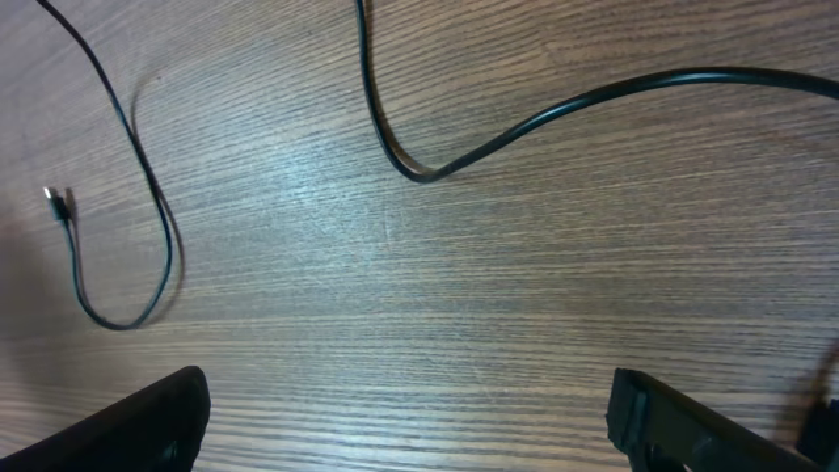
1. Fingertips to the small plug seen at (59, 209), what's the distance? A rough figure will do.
~32 centimetres
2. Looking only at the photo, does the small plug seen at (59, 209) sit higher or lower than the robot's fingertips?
higher
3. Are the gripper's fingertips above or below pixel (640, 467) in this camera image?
above
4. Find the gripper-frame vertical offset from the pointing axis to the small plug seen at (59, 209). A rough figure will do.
down 3 centimetres
